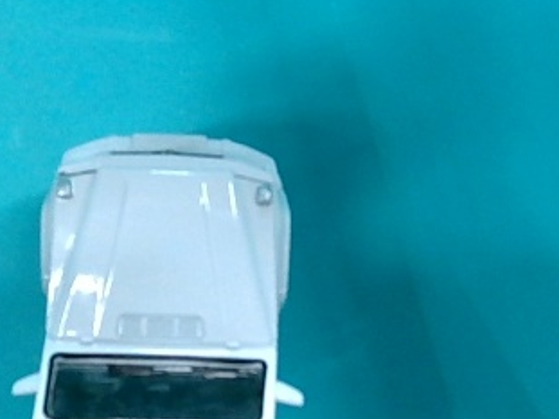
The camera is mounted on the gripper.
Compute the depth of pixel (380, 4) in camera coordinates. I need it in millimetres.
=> 173 mm
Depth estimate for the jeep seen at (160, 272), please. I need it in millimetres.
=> 131 mm
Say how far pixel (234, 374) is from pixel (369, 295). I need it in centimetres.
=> 9.7 cm
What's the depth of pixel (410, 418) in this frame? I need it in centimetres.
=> 22.9 cm
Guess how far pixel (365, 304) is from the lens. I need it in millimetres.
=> 217 mm
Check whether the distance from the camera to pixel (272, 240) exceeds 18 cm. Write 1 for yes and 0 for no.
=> 0
